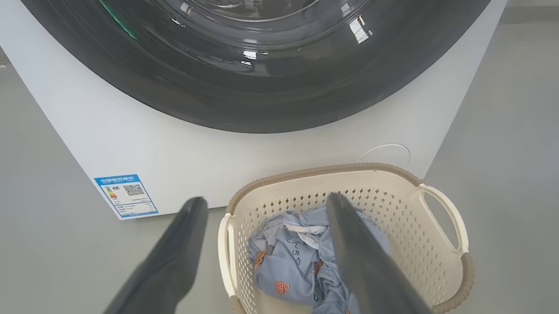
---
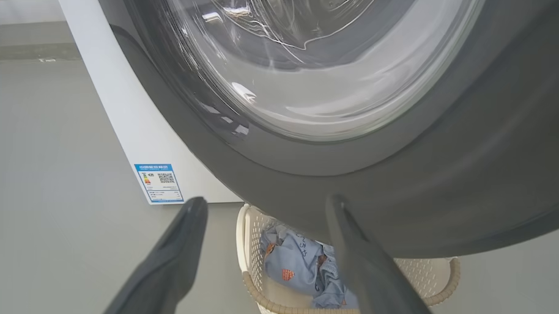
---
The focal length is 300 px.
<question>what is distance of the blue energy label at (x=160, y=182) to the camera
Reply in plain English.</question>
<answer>It's about 21.3 inches away.</answer>
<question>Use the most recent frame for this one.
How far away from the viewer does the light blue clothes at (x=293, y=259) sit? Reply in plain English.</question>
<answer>Close to 17.6 inches.</answer>
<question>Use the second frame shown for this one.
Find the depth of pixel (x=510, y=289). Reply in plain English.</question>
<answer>Maybe 19.4 inches.</answer>
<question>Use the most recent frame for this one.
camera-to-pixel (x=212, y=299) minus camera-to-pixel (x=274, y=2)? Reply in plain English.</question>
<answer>Approximately 3.6 inches.</answer>
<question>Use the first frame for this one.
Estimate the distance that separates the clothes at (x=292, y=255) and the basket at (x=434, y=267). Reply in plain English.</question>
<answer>Around 7.2 inches, point to point.</answer>
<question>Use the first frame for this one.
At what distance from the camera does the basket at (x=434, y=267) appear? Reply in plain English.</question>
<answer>Depth: 15.3 inches.</answer>
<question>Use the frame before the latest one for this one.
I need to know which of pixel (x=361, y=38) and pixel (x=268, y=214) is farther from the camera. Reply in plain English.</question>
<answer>I think pixel (x=268, y=214).</answer>
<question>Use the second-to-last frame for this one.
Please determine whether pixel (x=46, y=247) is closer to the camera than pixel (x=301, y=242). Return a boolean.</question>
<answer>false</answer>
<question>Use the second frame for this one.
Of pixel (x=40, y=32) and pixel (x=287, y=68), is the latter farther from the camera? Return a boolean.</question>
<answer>false</answer>
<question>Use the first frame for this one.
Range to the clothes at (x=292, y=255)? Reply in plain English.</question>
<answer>Around 15.9 inches.</answer>
